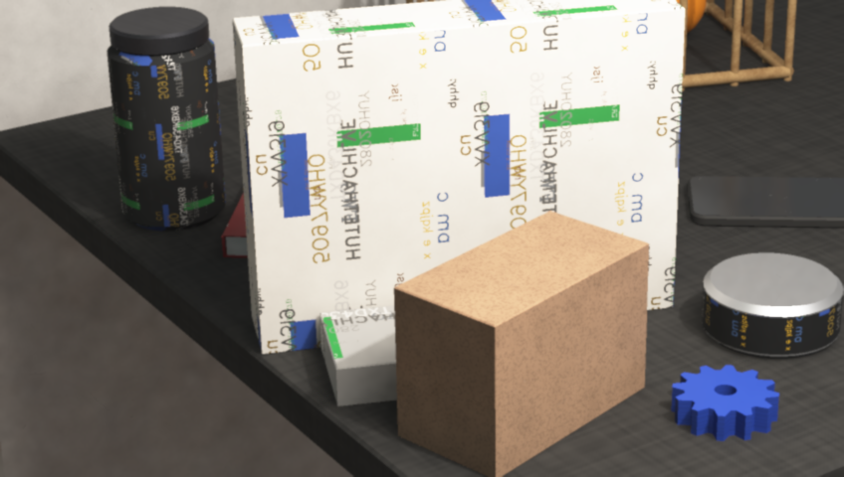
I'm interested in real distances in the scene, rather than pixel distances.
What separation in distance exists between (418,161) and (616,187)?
5.02 inches

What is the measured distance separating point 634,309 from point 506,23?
0.18m

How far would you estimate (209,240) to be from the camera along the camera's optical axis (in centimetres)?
130.2

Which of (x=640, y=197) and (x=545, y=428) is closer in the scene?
(x=545, y=428)

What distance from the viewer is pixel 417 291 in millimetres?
1008

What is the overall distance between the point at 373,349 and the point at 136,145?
28.9cm

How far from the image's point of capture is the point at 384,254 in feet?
3.73

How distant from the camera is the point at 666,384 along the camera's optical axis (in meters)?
1.10

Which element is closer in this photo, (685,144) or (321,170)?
(321,170)

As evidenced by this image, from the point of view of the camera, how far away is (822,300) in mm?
1121

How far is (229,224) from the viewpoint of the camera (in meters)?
1.29

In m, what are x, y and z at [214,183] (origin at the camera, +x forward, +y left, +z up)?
(1.318, 0.147, 0.039)

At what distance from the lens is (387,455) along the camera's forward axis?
3.396ft

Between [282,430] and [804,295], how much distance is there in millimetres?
796

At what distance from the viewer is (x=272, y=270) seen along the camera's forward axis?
1124 mm

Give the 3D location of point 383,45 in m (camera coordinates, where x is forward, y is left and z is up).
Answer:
(1.081, 0.022, 0.112)

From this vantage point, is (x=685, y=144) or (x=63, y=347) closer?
(x=685, y=144)
